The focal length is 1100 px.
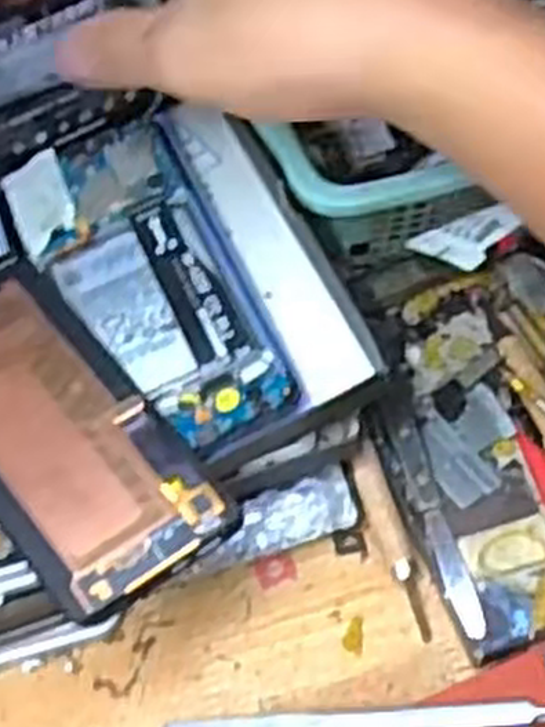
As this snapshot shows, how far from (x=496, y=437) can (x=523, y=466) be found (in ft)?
0.05

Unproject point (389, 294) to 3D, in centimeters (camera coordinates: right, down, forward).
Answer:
(5.0, -2.9, 46.1)

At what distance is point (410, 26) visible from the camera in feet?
0.95

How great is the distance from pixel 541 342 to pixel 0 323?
213mm

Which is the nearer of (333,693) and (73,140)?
(333,693)

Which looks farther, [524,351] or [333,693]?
[524,351]

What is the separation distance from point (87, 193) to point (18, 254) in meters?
0.04

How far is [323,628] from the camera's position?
1.336 feet

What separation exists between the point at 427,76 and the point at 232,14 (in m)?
0.06

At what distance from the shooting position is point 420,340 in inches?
18.32

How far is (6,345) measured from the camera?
39.4 centimetres

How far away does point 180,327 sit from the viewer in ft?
1.31

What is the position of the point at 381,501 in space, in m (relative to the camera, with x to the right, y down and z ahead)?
(0.042, 0.053, 0.415)

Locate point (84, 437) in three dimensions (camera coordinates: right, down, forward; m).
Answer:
(-0.063, 0.026, 0.373)

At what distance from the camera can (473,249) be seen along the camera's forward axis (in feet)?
1.38

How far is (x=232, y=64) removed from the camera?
1.032 ft

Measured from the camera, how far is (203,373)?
1.279 ft

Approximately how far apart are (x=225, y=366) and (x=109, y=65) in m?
0.11

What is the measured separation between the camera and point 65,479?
1.194 feet

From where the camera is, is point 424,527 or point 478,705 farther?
point 424,527

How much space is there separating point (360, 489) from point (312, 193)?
0.12 m
